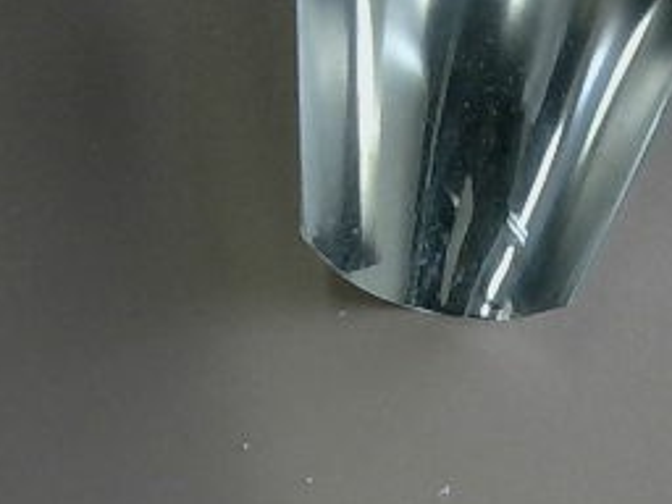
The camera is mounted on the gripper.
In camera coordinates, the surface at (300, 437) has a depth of 12.7 in.
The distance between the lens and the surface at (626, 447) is 12.4 in.
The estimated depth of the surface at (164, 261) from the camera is 12.9 in.
